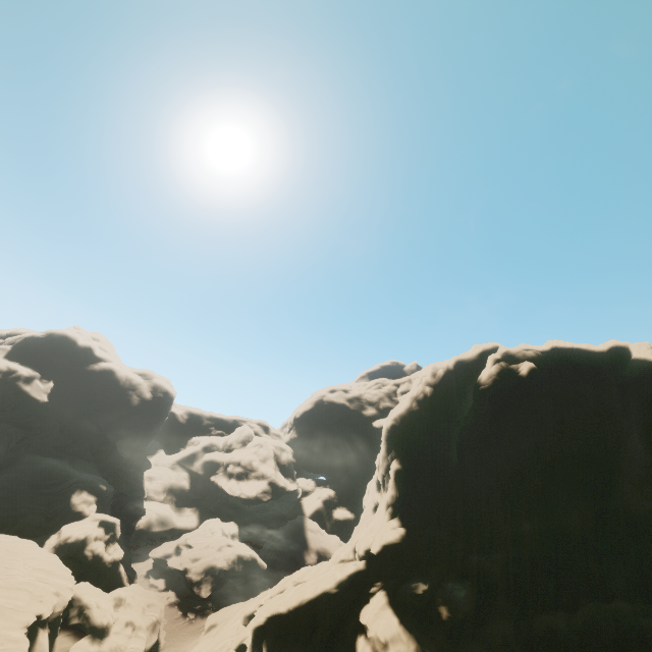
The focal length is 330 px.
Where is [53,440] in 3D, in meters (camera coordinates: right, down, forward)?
(-48.07, 20.21, 57.50)

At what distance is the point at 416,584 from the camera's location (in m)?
25.8

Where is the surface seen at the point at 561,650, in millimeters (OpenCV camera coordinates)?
(15701, 21601, 21703)

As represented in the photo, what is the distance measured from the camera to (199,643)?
40844mm

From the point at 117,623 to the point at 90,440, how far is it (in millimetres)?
35111

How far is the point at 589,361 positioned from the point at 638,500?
11804 millimetres

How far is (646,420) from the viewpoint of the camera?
30672 mm

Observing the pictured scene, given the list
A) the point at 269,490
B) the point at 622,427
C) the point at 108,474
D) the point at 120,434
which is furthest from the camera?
the point at 269,490

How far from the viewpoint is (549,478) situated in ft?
89.8

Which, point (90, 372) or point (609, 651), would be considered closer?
point (609, 651)

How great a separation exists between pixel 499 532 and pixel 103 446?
69.0m

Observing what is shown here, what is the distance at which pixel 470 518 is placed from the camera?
30.2m

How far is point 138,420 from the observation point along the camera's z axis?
70.9 metres

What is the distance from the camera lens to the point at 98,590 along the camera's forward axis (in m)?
39.1

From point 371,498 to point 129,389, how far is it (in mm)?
59989

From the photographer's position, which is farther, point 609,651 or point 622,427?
point 622,427

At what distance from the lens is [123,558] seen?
47.7 m

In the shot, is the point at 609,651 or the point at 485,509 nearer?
the point at 609,651

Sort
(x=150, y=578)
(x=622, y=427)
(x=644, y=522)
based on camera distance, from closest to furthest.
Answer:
(x=644, y=522), (x=622, y=427), (x=150, y=578)

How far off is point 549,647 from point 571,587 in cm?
529

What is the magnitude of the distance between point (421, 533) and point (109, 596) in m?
38.7

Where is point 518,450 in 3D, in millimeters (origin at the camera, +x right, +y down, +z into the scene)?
(16669, 10832, 28297)

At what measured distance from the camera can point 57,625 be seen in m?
32.6
